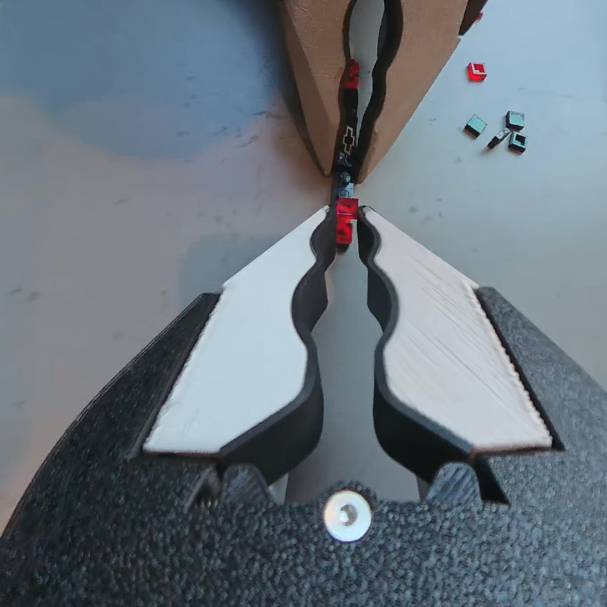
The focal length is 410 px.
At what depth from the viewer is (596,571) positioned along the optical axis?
47mm

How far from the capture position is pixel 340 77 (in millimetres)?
134

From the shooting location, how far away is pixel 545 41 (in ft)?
0.615

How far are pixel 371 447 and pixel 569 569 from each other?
10.5 cm

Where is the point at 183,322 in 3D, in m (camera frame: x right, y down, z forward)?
(-0.024, 0.003, 0.092)

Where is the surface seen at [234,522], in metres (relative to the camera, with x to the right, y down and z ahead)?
(-0.008, 0.026, 0.056)

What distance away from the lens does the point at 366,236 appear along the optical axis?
0.124 metres

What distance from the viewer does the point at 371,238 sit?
119 millimetres

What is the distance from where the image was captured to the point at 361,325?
0.519 ft

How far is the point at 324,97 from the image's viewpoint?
0.453ft

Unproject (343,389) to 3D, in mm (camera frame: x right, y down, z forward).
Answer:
(17, 30, 154)

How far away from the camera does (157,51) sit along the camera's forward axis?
17.4 cm

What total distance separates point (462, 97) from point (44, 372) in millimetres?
203

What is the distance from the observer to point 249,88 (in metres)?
0.173
